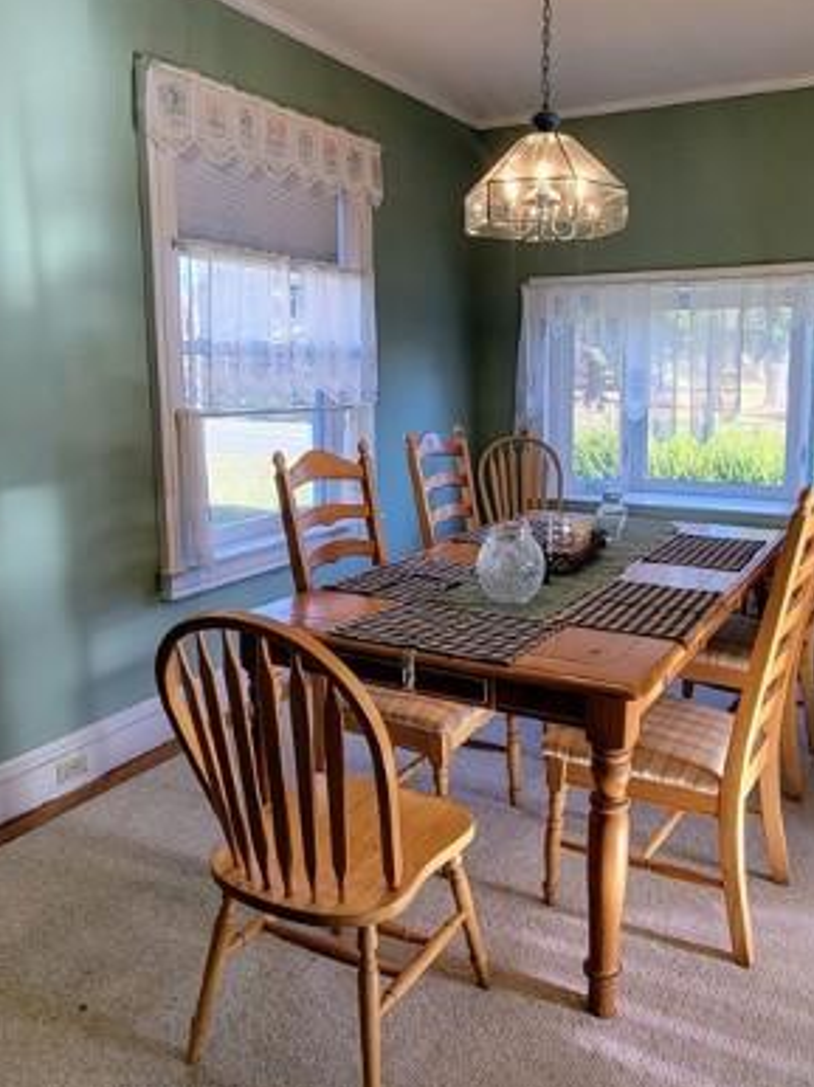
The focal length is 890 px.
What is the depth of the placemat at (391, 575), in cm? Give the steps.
Opposite edges: (334, 581), (474, 577)
Physical size ≈ 37.8 cm
Size in pixels = √((474 - 334)² + (581 - 577)²) = 140 px
Depth = focal length · physical size / size in pixels = 890 · 37.8 / 140 = 240.3 cm
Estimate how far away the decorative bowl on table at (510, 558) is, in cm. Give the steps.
Opposite edges: (513, 520), (514, 606)
Physical size ≈ 20.8 cm
Size in pixels = √((514 - 513)² + (606 - 520)²) = 86 px
Depth = focal length · physical size / size in pixels = 890 · 20.8 / 86 = 215.3 cm
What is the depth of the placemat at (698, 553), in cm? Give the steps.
Opposite edges: (650, 551), (755, 556)
Physical size ≈ 31.6 cm
Size in pixels = √((755 - 650)² + (556 - 551)²) = 105 px
Depth = focal length · physical size / size in pixels = 890 · 31.6 / 105 = 267.8 cm
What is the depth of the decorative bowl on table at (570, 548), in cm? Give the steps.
Opposite edges: (534, 537), (605, 537)
Physical size ≈ 20.5 cm
Size in pixels = 605 - 534 = 71 px
Depth = focal length · physical size / size in pixels = 890 · 20.5 / 71 = 257.0 cm
